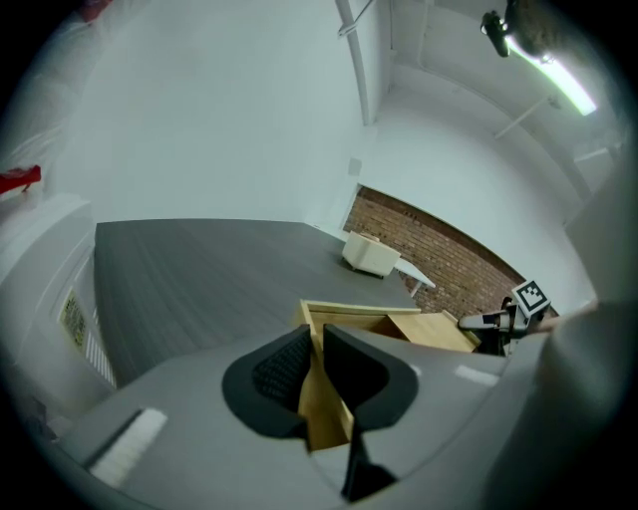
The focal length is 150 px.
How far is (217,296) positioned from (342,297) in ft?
0.83

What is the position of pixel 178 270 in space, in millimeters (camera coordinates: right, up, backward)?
(-222, -23, -198)

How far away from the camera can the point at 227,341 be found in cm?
14.3

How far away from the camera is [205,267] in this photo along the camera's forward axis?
0.24 m

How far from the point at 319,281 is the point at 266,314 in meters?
0.18

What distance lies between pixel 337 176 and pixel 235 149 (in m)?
1.21

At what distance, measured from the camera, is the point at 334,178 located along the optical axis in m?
1.38

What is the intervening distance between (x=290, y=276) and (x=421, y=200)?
1.91m

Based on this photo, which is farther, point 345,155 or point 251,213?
point 345,155

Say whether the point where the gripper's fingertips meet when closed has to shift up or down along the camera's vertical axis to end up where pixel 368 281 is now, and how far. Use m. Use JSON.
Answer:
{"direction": "down", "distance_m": 0.034}

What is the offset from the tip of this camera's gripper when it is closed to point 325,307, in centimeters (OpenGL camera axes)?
(0.3, 0.3, -3.4)

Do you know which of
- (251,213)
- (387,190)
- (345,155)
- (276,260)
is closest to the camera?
(276,260)

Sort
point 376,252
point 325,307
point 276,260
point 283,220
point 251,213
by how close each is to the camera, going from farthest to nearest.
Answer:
point 283,220, point 251,213, point 376,252, point 276,260, point 325,307

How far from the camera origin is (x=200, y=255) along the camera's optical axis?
0.856 ft

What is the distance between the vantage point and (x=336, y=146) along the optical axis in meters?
1.08

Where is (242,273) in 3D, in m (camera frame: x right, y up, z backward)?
(-0.138, -0.033, -0.272)

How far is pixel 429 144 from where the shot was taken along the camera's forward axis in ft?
4.33

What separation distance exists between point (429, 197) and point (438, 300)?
139.7 cm

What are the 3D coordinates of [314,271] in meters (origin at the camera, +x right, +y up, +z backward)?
(0.000, -0.041, -0.413)

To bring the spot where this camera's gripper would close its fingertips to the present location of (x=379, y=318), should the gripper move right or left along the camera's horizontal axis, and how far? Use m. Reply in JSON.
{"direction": "right", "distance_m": 0.068}

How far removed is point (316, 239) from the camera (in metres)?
0.80

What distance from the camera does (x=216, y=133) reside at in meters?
0.33

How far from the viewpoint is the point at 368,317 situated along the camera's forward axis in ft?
0.52

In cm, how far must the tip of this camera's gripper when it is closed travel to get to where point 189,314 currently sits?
16.6

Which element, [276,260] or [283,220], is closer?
[276,260]

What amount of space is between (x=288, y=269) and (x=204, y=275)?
7.40 inches
